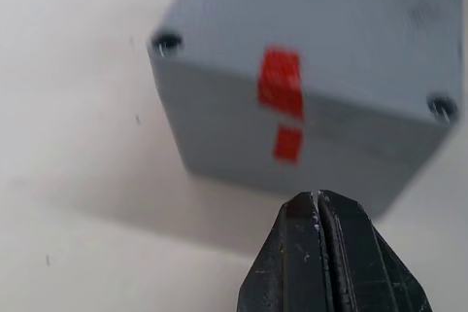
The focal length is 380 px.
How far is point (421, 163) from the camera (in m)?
0.102
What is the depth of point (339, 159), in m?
0.109
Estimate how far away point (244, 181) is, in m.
0.132
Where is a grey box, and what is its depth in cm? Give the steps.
Location: (368, 11)
Edge pixels: (154, 77), (461, 77)
Size in pixels = 461 − 154 = 307 px
True size ≈ 7.6 cm
Depth = focal length × true size ÷ size in pixels = 380 × 7.6 ÷ 307 = 9.4 cm
